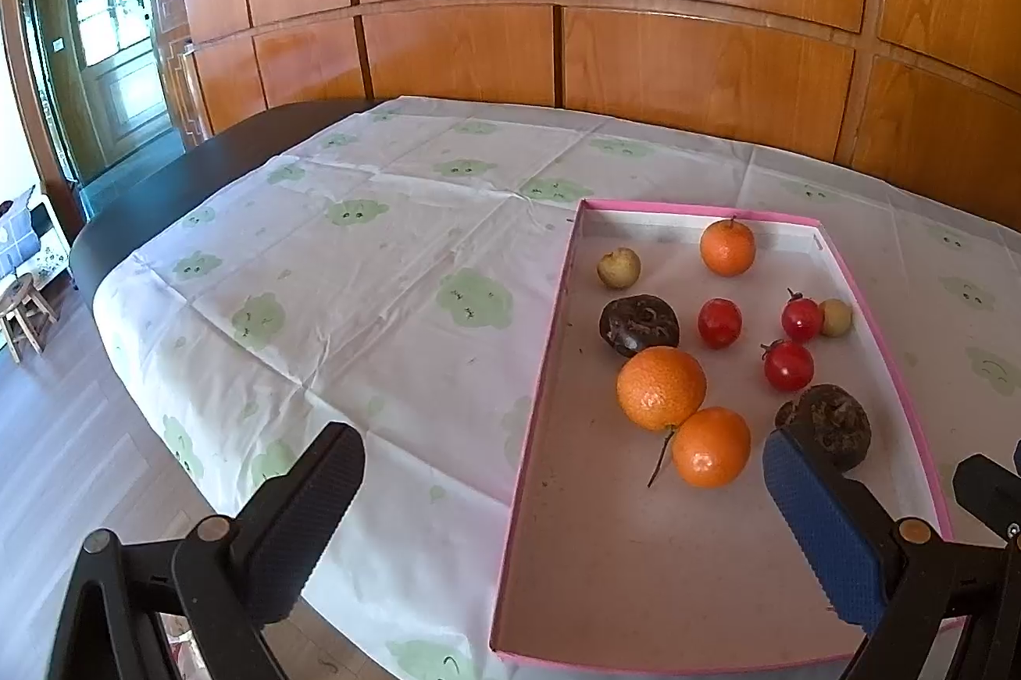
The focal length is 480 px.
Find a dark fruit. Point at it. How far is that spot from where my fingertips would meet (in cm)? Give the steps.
Where the fingertips would meet: at (561, 410), depth ≈ 13.1 cm
Dark fruit: at (637, 323), depth ≈ 24.6 cm
Ahead = object depth - fingertip depth = 24.6 - 13.1 = 11.5 cm
Right of the fingertips ≈ 3.9 cm
Down from the fingertips ≈ -1.5 cm
Total distance = √(ahead² + right² + down²) = √(11.5² + 3.9² + (-1.5)²) = 12.2 cm
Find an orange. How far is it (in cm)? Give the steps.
Location: (664, 379)
Edges: (624, 412), (696, 361)
Span in pixels = √((696 - 624)² + (412 - 361)²) = 88 px
Actual span ≈ 3.9 cm
Distance = focal length · actual span / span in pixels = 480 · 3.9 / 88 = 21.3 cm
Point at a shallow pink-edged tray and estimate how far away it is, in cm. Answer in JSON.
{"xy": [668, 577], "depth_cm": 16.6}
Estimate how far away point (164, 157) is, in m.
2.108
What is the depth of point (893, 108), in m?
0.435
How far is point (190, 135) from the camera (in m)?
1.881
